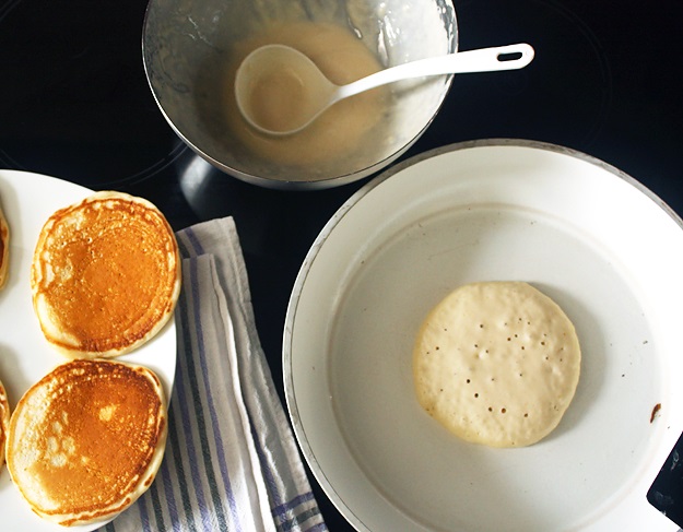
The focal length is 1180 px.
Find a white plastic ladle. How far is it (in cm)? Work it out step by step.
Location: (309, 92)
Opposite edges: (237, 96), (532, 55)
Span in the image = √((532 − 237)² + (96 − 55)²) = 298 px
Physical span ≈ 23.9 cm
Distance = focal length × physical span ÷ span in the image = 1180 × 23.9 ÷ 298 = 94.6 cm
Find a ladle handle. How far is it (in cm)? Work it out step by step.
Location: (446, 67)
Opposite edges: (337, 91), (531, 51)
Span in the image = √((531 − 337)² + (91 − 51)²) = 198 px
Physical span ≈ 14.9 cm
Distance = focal length × physical span ÷ span in the image = 1180 × 14.9 ÷ 198 = 88.8 cm
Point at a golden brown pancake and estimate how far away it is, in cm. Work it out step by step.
Location: (87, 440)
Opposite edges: (33, 508), (144, 368)
Span in the image = √((144 − 33)² + (508 − 368)²) = 179 px
Physical span ≈ 13.1 cm
Distance = focal length × physical span ÷ span in the image = 1180 × 13.1 ÷ 179 = 86.4 cm
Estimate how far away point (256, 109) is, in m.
0.95
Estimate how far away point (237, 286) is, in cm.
92.3
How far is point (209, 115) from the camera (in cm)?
93.7
